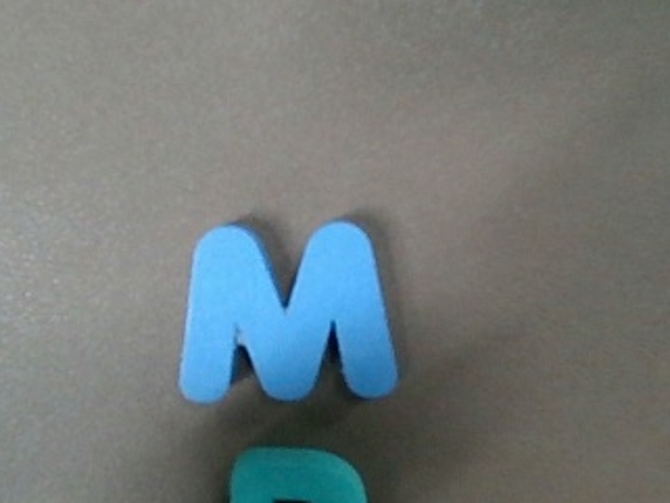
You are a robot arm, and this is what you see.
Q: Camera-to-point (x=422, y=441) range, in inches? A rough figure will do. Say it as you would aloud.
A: six inches
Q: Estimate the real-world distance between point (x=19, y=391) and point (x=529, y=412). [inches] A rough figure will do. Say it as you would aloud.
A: four inches
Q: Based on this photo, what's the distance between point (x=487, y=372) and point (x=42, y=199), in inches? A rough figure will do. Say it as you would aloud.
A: three inches
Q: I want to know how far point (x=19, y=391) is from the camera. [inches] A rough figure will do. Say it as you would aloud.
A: six inches
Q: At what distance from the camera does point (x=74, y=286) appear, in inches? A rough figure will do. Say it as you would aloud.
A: six inches
